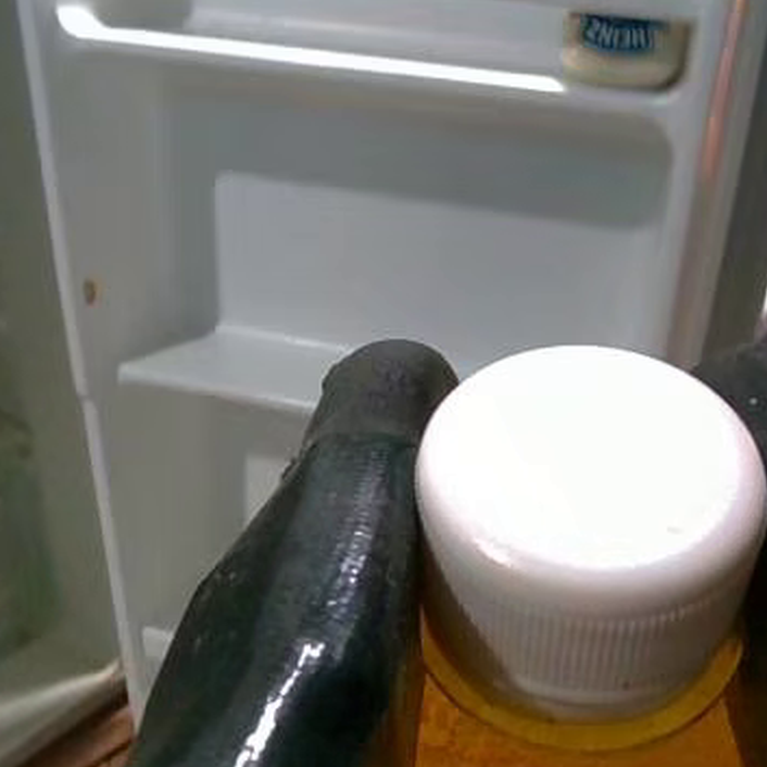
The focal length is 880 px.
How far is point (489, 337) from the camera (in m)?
0.538
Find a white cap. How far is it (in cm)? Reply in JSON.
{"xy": [592, 492], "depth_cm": 6.5}
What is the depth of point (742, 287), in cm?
48.2
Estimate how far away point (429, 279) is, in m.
0.534
